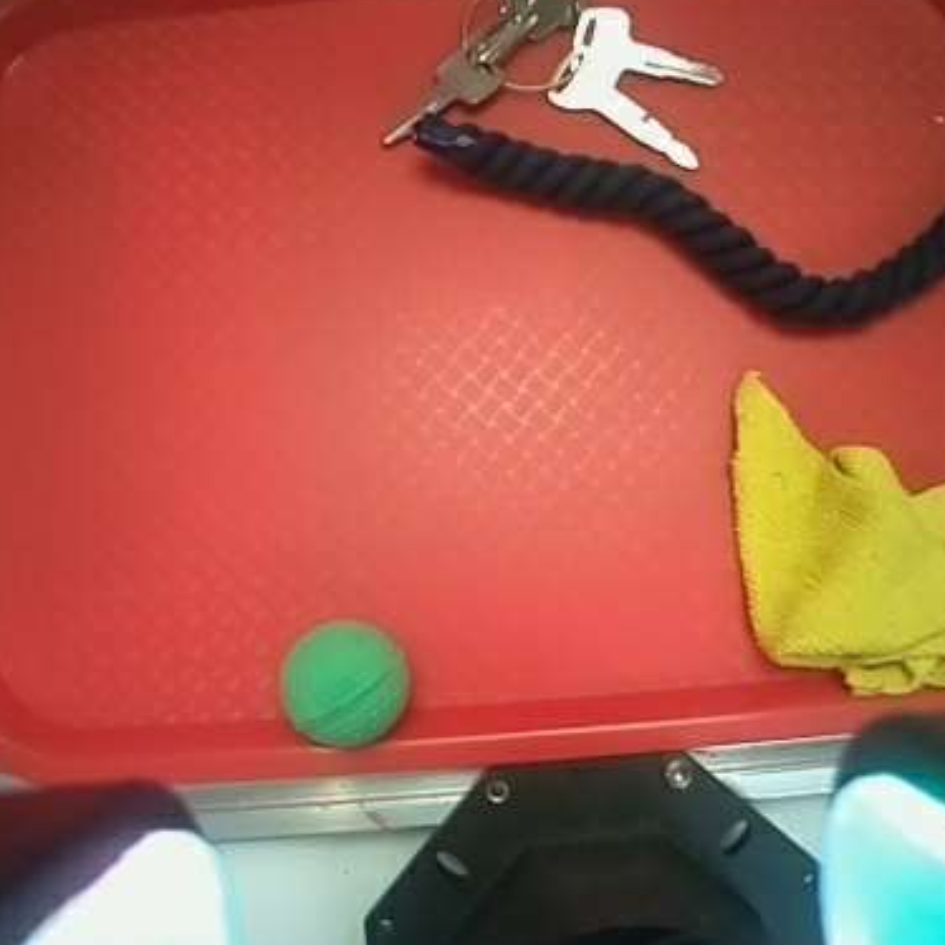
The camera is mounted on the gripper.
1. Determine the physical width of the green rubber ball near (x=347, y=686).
About 4 cm.
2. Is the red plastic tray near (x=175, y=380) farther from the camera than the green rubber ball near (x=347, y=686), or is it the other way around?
The red plastic tray is deeper.
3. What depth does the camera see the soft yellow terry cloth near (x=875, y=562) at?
The depth is 27 cm.
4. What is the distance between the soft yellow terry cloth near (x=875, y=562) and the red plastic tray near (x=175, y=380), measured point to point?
roughly 25 cm
